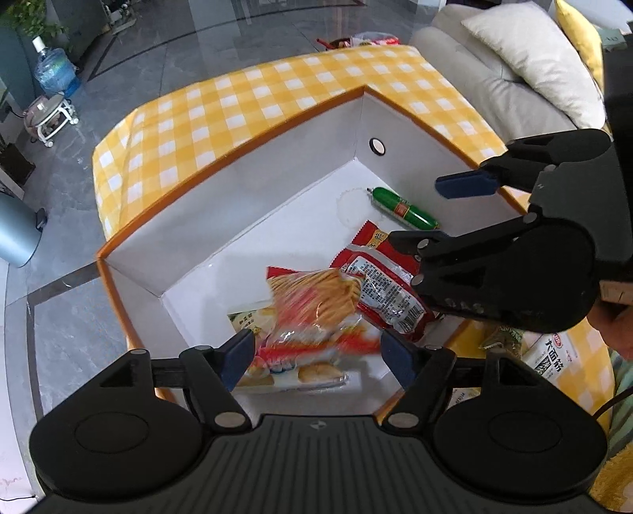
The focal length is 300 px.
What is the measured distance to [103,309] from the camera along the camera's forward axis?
68.3cm

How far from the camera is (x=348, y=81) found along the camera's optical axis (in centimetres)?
43.1

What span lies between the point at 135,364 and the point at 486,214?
0.280m

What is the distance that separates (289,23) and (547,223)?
1.986 metres

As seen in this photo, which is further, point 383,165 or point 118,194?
point 118,194

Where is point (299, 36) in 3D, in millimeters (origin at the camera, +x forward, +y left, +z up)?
(1293, 111, 1288)

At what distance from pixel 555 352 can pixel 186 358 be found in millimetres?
365

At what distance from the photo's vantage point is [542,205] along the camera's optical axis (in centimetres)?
10.1

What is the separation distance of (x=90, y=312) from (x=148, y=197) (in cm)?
61.2

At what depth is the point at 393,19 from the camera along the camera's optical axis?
146.5cm

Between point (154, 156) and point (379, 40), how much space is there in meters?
0.760

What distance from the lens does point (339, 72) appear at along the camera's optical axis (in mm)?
442

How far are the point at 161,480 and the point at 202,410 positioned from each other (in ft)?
0.086

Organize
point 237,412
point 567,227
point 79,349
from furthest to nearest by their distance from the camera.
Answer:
1. point 79,349
2. point 567,227
3. point 237,412

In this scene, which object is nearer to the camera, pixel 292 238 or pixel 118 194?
pixel 292 238

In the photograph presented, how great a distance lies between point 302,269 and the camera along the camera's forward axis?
301 mm

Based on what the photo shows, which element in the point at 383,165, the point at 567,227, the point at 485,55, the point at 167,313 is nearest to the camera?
the point at 567,227

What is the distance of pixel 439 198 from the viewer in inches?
11.24

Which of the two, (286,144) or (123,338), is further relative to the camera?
(123,338)

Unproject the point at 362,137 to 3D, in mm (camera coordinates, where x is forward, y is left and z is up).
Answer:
(313, -50, 147)

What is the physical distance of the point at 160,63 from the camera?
4.027 feet

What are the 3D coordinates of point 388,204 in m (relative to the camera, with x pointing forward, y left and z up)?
(0.309, -0.075, 0.066)

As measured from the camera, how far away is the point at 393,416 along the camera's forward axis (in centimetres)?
6.3
